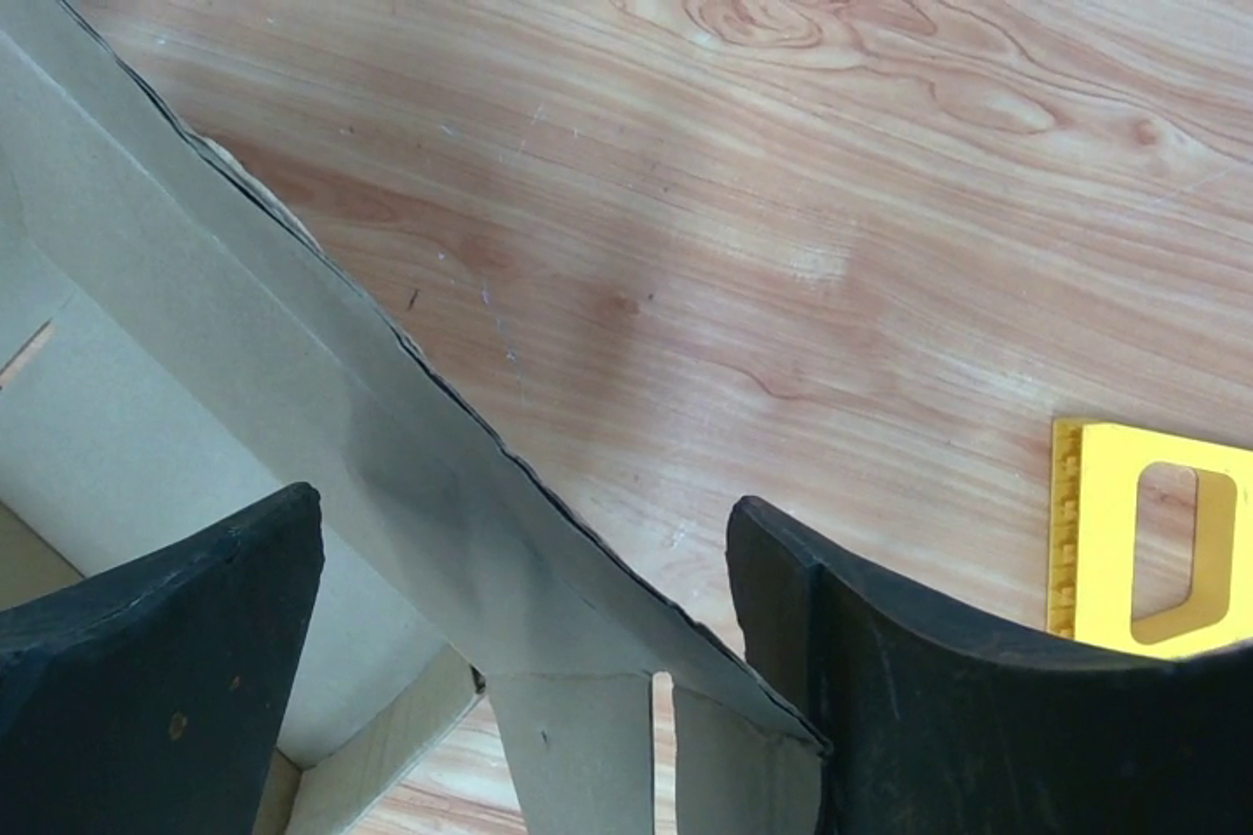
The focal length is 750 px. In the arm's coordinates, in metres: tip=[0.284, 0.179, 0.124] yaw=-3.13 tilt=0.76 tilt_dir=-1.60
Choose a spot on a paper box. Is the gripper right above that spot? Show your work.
Paper box: pixel (91, 400)
Going straight down, the gripper lands at: (527, 426)
Offset right in the image: about -0.149 m
Offset up in the image: about 0.011 m
Image right, in the arm's axes = (cos(yaw), sin(yaw)) = (cos(-3.13), sin(-3.13)) = (-1.000, -0.012)
Image up, in the arm's axes = (-sin(yaw), cos(yaw)) = (0.012, -1.000)
Move = offset right * image right + offset up * image up = -0.149 * (-1.000, -0.012) + 0.011 * (0.012, -1.000) = (0.149, -0.009) m
Target = tip + move = (0.284, 0.179) + (0.149, -0.009) = (0.433, 0.170) m
Distance to move = sqrt(0.149^2 + (-0.009)^2) = 0.149 m
Lined up (within 0.02 m)? 0.149 >= 0.02, so no
